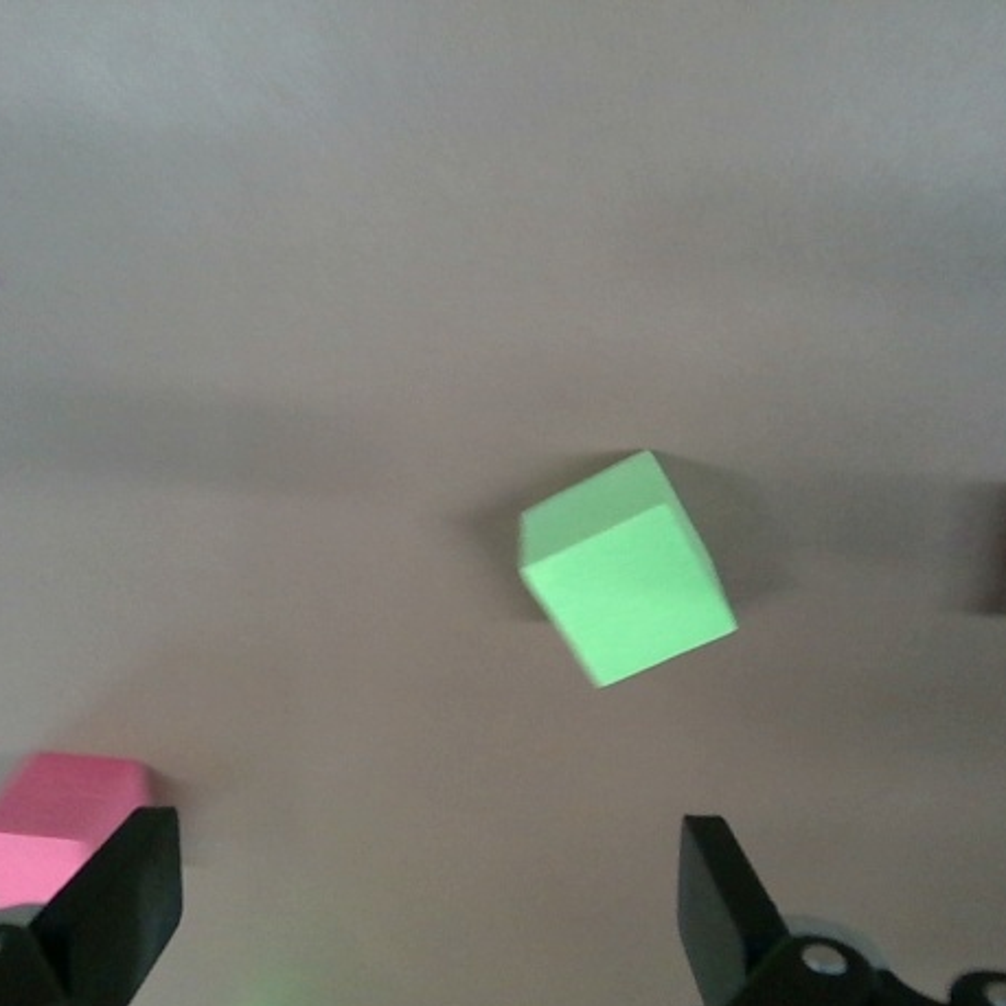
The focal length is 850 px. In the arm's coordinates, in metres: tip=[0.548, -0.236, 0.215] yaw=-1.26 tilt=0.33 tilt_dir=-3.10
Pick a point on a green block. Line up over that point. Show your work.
Green block: pixel (616, 564)
Where the gripper would land: (505, 476)
Error right in the picture ≈ 0.045 m
Error up in the picture ≈ -0.012 m
Picture right, in the arm's axes = (cos(yaw), sin(yaw)) = (cos(-1.26), sin(-1.26)) = (0.306, -0.952)
Picture up, in the arm's axes = (-sin(yaw), cos(yaw)) = (0.952, 0.306)
Move = error right × picture right + error up × picture up = 0.045 × (0.306, -0.952) + (-0.012) × (0.952, 0.306) = (0.002, -0.047) m
New position = tip + move = (0.548, -0.236) + (0.002, -0.047) = (0.550, -0.283) m
Distance to move = √(0.002² + (-0.047)²) = 0.047 m
Lined up to begin with (within 0.02 m)? 0.047 ≥ 0.02, so no
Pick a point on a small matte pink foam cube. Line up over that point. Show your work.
Small matte pink foam cube: pixel (62, 805)
Where the gripper would land: (505, 476)
Error right in the picture ≈ -0.224 m
Error up in the picture ≈ -0.167 m
Picture right, in the arm's axes = (cos(yaw), sin(yaw)) = (cos(-1.26), sin(-1.26)) = (0.306, -0.952)
Picture up, in the arm's axes = (-sin(yaw), cos(yaw)) = (0.952, 0.306)
Move = error right × picture right + error up × picture up = -0.224 × (0.306, -0.952) + (-0.167) × (0.952, 0.306) = (-0.228, 0.162) m
New position = tip + move = (0.548, -0.236) + (-0.228, 0.162) = (0.320, -0.074) m
Distance to move = √((-0.228)² + 0.162²) = 0.280 m
Lined up to begin with (within 0.02 m)? 0.280 ≥ 0.02, so no
